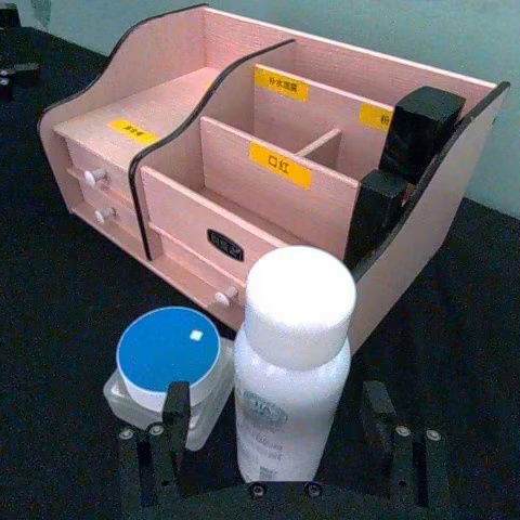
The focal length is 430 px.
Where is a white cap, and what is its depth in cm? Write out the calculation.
Position in the image: (299, 303)
Endpoints: (295, 368), (304, 246)
Span in pixels = √((304 - 295)² + (368 - 246)²) = 122 px
Actual span ≈ 4.0 cm
Distance = focal length × actual span / span in pixels = 430 × 4.0 / 122 = 14.1 cm
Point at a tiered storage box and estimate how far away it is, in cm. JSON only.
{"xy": [183, 211], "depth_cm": 27.4}
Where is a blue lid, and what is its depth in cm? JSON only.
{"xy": [167, 363], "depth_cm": 21.7}
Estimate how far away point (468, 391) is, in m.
0.267
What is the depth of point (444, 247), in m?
0.363
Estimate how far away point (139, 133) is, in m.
0.328
